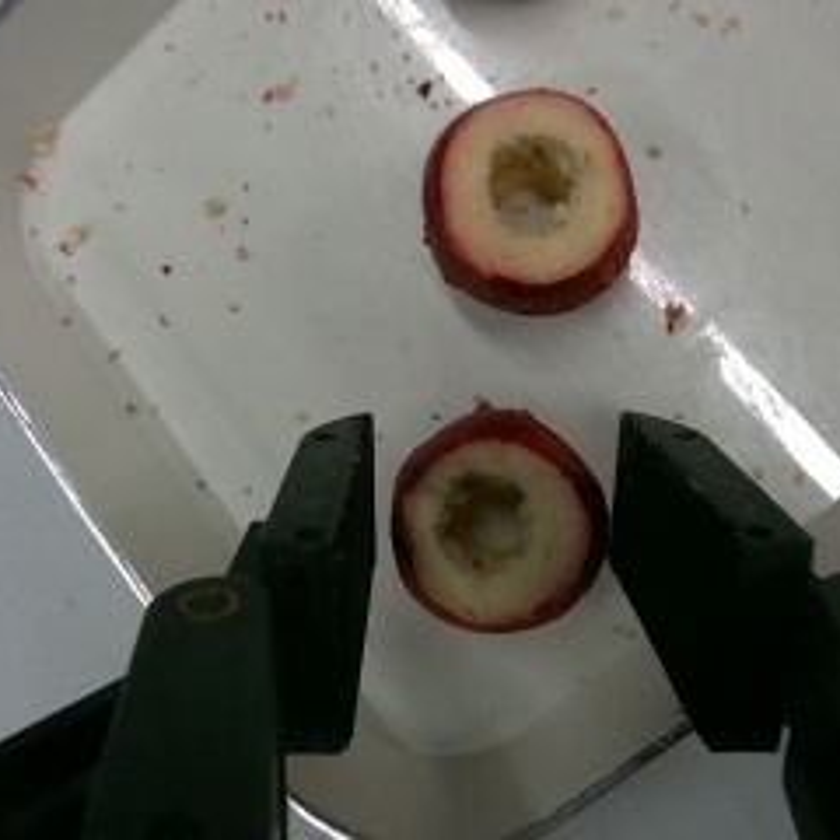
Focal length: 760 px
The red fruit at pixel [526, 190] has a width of 2.7 centimeters.
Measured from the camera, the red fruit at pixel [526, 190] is 10.4 centimeters away.
